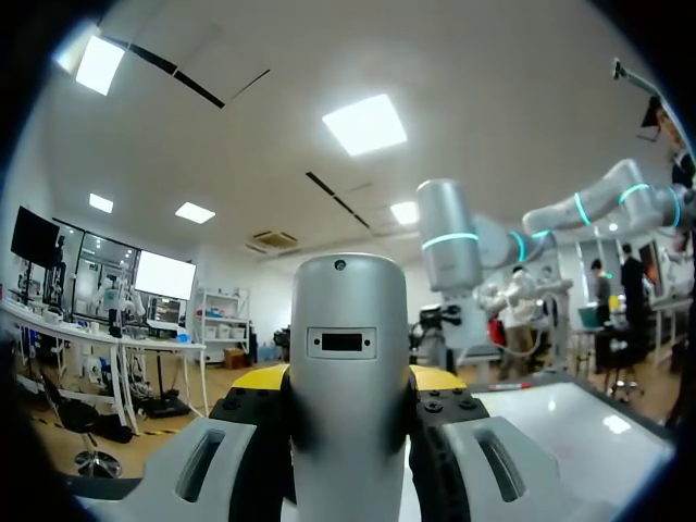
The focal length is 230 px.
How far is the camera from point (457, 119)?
1.629 m

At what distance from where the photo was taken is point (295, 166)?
2368 mm

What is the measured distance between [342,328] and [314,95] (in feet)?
6.616

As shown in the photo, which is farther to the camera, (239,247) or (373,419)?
(239,247)

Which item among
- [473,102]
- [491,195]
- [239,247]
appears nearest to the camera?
[473,102]

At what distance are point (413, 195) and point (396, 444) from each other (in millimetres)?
3161

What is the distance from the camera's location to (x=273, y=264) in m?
5.449

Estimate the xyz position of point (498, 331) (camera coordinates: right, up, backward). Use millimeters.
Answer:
(2542, -1086, -3360)

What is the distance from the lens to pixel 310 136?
1936 millimetres

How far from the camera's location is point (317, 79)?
131.4cm

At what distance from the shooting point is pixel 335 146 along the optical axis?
6.861ft

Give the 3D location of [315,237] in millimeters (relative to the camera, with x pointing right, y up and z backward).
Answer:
(-713, 600, -4320)

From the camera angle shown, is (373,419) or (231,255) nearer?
(373,419)

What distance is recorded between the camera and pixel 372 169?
245.3 centimetres

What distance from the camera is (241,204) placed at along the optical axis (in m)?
3.019

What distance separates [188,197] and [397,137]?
2896 mm

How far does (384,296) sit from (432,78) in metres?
1.986

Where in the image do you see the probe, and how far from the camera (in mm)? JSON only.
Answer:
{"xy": [348, 369], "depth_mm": 78}
